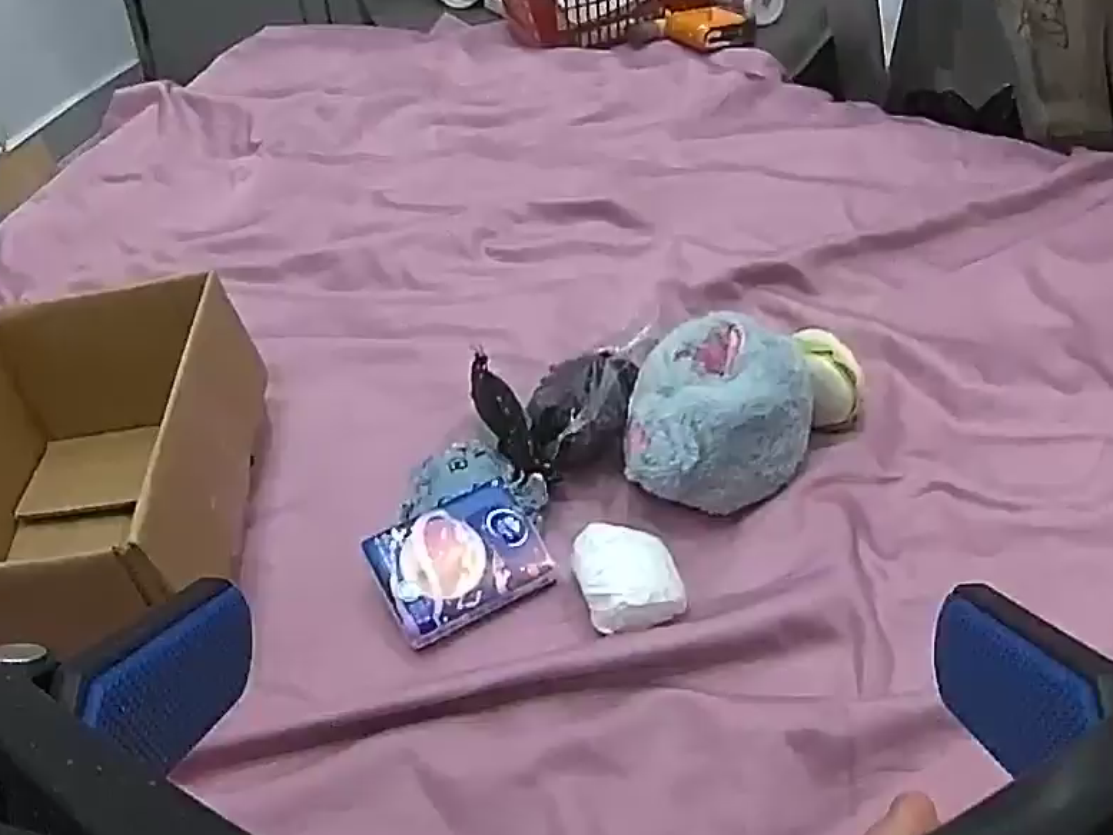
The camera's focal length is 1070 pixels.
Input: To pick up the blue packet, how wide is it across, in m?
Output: ~0.051 meters
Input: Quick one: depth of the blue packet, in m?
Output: ~0.457 meters
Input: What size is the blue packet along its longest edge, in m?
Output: ~0.073 meters
